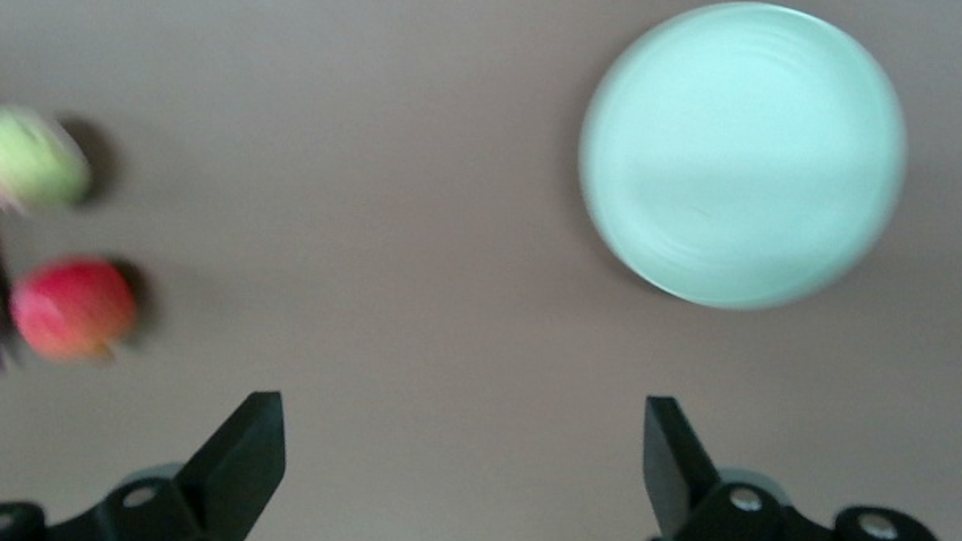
Is it a move to the right to line the TCP up with the green plate @ column 744, row 136?

Yes.

Is the red fruit @ column 71, row 307 located at the right of the gripper, in this picture?

No.

What forward distance along the tool axis separates the fingertips from the red fruit @ column 71, row 307?

About 29.4 cm.

To aim the TCP right at the green plate @ column 744, row 136, is that up or down in the image?

Shift up.

What's the along-axis gap between the gripper tips and the green plate @ column 744, row 136?

About 30.6 cm, forward only.

